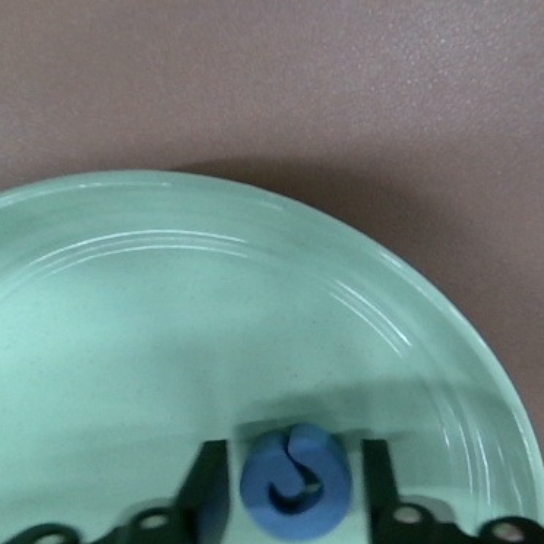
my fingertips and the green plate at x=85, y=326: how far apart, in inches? 2.8
